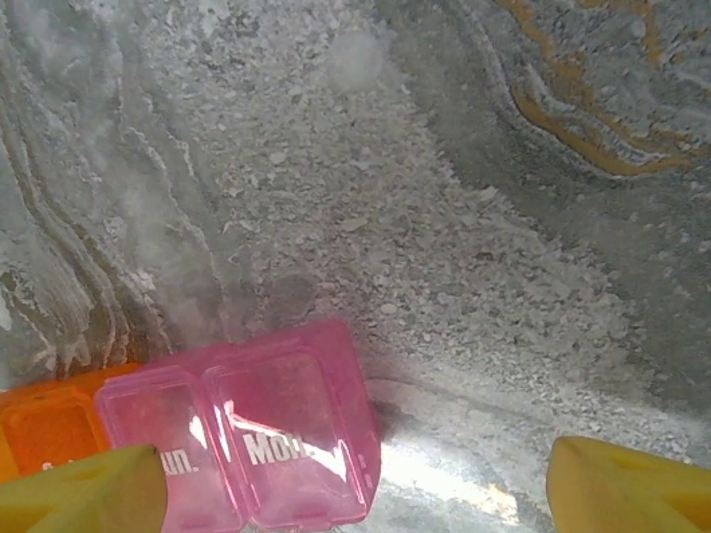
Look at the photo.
Which one's further back, pixel (x=77, y=136) or pixel (x=696, y=364)?
=> pixel (x=77, y=136)
What's the depth of pixel (x=129, y=70) in this frame?
=> ~12.5 cm
Pixel (x=98, y=265) closer than 20 cm to the lens? (Y/N)
=> Y
Quick check: how far is pixel (x=98, y=265) from pixel (x=77, y=136)?
=> ~3.3 cm
